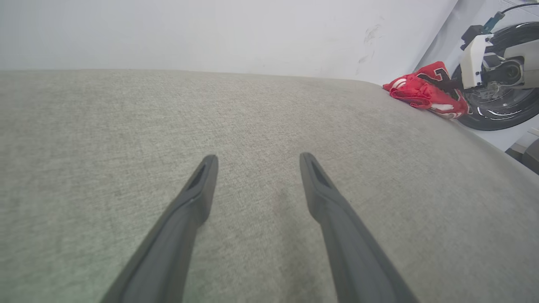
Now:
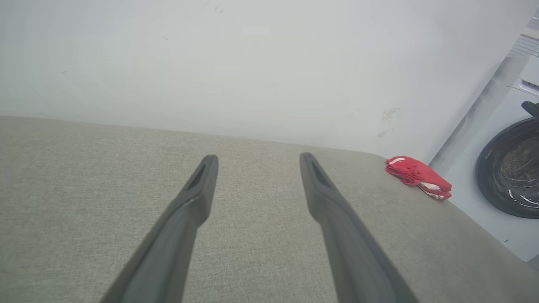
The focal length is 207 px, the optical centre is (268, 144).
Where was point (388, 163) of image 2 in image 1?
[390, 87]
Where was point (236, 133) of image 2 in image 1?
[191, 70]
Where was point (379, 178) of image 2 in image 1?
[392, 103]
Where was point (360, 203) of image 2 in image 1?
[398, 136]
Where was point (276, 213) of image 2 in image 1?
[306, 180]
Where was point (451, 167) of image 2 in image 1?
hidden
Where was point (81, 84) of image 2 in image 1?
out of view
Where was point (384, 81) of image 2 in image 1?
out of view
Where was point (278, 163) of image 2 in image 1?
[272, 97]
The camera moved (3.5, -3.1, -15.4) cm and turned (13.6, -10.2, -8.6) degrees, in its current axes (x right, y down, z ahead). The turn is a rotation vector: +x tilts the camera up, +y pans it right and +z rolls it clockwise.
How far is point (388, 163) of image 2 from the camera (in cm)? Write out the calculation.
In image 1: (390, 87)
Lens distortion: small
Corrected for the turn = (390, 87) rotated by (-13.6, 10.2, 8.6) degrees = (446, 157)
Shift in x = 446 - 388 = 58 px
Pixels from centre = 446 - 268 = 178 px
Depth = (focal length × move right - pixels from centre × move ahead) / shift = (207 × 3.5 - 178 × (-15.4)) / 58 = (724.5 - (-2741.2)) / 58 = 3465.7 / 58 = 59.8 cm
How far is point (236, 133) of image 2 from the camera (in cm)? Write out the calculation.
In image 1: (191, 70)
Lens distortion: small
Corrected for the turn = (191, 70) rotated by (-13.6, 10.2, 8.6) degrees = (241, 117)
Shift in y = 117 - 133 = -16 px
Pixels from centre = 117 - 144 = -27 px
Depth = (focal length × move down - pixels from centre × move ahead) / shift = (207 × (-3.1) - (-27) × (-15.4)) / (-16) = (-641.7 - 415.8) / (-16) = -1057.5 / (-16) = 66.1 cm
